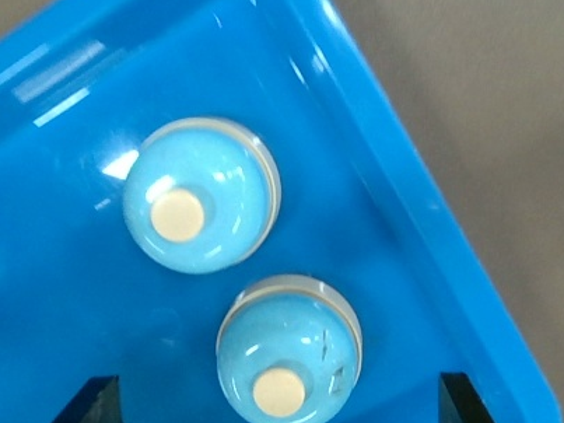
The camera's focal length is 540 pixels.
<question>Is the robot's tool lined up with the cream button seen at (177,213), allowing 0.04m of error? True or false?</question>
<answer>False.</answer>
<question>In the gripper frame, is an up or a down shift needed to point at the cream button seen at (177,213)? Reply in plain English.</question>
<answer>In gripper coordinates, pointing straight at the cream button seen at (177,213) requires the gripper to move up.</answer>
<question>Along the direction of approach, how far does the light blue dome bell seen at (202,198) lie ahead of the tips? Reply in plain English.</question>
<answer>Looking down the gripper's axis, the fingertips are behind the light blue dome bell seen at (202,198) by 0.045m.</answer>
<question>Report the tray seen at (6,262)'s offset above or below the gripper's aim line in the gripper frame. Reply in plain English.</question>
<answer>In the wrist camera image, the vertical offset of the tray seen at (6,262) from the gripper's pointing line is 0.014m up.</answer>
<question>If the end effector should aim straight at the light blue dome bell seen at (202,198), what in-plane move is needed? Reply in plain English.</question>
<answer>To center the light blue dome bell seen at (202,198) on the tool axis, the gripper moves 0.031m to the left and 0.051m up.</answer>
